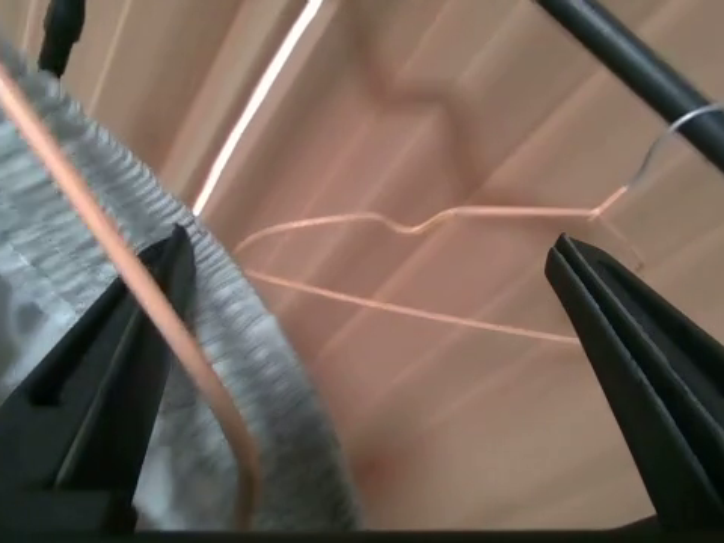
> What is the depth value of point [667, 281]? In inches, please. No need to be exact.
Point [667, 281] sits about 20 inches away.
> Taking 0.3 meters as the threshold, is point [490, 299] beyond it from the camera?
yes
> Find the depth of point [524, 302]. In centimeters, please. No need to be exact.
The depth is 58 centimeters.
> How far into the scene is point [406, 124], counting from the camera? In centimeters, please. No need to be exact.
55 centimeters or so.
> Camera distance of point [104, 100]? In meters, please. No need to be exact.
Point [104, 100] sits about 0.74 meters away.
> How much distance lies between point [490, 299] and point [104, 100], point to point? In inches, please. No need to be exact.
25 inches or so.
